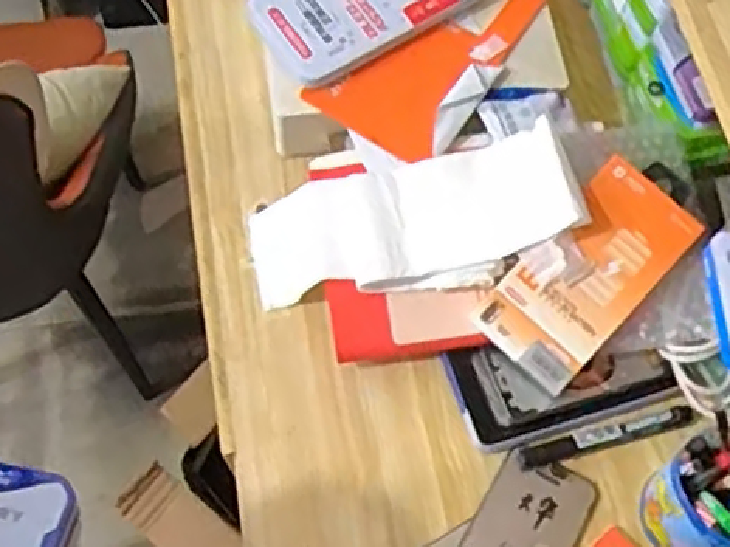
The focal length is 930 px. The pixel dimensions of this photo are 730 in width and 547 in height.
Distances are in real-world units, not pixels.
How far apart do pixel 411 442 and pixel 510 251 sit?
0.17 meters

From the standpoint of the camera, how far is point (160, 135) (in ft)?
5.81

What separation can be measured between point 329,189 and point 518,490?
0.29 m

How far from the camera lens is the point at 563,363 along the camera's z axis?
29.27 inches

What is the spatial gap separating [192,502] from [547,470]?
1.647 feet

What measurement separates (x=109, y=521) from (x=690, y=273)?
1.00 meters

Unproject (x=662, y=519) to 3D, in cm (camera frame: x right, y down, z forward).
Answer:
(22.0, 18.3, 68.9)

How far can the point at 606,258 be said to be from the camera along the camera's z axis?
0.76m

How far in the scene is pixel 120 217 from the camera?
1633 millimetres

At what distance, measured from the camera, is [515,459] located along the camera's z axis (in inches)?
29.47

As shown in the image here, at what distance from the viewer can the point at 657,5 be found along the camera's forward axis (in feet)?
2.66

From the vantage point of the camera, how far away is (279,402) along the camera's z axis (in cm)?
77.4

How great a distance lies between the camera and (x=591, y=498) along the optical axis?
2.411 feet

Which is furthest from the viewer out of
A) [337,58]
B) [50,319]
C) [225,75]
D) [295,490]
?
[50,319]

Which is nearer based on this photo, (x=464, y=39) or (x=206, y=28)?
(x=464, y=39)

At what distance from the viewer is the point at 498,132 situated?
827mm

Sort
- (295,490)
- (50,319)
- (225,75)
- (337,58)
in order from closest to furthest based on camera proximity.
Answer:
(295,490)
(337,58)
(225,75)
(50,319)

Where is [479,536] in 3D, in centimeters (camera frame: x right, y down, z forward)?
(8.9, 20.4, 71.9)

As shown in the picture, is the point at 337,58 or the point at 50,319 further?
the point at 50,319

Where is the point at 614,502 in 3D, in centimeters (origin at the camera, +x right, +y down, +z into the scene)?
(19.8, 18.2, 73.9)

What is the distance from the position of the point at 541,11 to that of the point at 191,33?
370 millimetres

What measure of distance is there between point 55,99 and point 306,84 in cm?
51.0
